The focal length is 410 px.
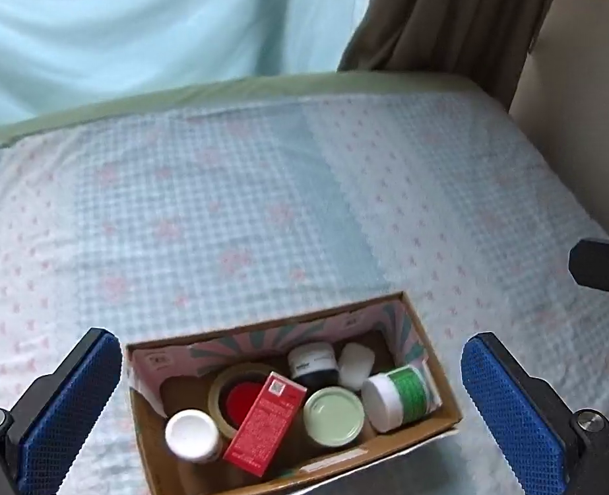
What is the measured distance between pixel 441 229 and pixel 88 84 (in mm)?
886

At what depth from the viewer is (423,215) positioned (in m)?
0.649

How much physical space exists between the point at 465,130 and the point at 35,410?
863 millimetres

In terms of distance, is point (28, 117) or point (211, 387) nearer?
point (211, 387)

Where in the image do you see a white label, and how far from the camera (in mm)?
(311, 363), 448 mm

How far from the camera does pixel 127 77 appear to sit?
2.929ft

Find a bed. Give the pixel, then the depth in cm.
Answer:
(226,210), 60.6 cm

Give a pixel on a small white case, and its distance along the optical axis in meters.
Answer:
(353, 363), 0.489 meters

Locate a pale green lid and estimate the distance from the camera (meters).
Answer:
[334,408], 0.431 meters

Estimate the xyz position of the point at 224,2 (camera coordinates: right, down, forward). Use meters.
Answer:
(-0.187, -0.575, 0.824)

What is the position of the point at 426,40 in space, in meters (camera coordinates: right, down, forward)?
(0.293, -0.484, 0.845)

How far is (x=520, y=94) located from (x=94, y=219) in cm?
108.6

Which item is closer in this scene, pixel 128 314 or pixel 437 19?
pixel 128 314

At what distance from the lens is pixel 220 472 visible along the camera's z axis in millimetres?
403

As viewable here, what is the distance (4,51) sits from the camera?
0.692 meters

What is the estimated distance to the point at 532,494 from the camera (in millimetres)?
71

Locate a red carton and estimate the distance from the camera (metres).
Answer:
(262, 426), 0.373 metres

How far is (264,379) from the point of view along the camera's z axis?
447 mm

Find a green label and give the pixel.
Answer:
(398, 397)

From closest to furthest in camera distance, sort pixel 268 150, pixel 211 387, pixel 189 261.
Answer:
pixel 211 387 → pixel 189 261 → pixel 268 150

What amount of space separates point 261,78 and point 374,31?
0.288 meters

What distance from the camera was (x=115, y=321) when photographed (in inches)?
19.12

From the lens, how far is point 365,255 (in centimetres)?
59.4
